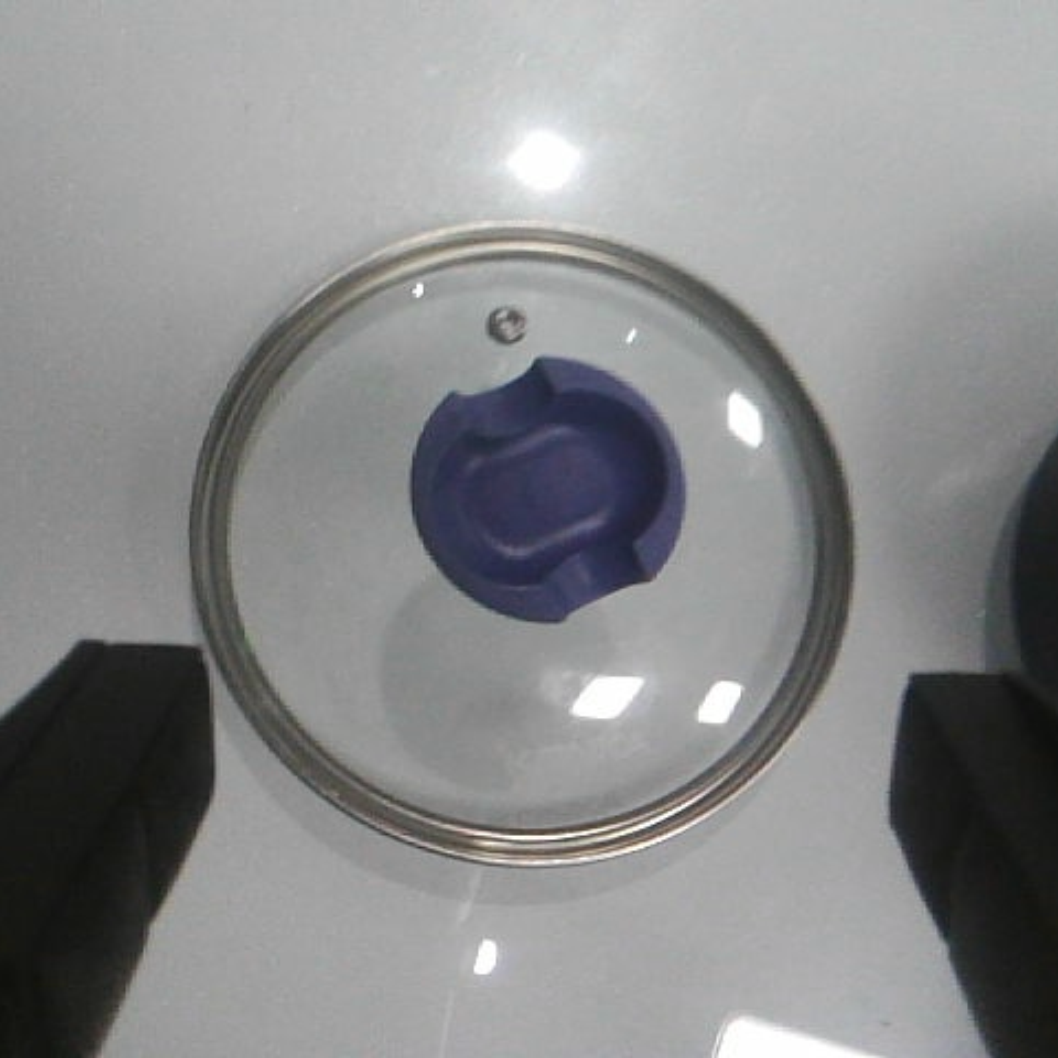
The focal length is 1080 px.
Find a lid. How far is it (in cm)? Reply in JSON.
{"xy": [521, 523], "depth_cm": 24.7}
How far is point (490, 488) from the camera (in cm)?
24.8
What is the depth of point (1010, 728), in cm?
9.6
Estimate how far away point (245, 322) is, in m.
0.301
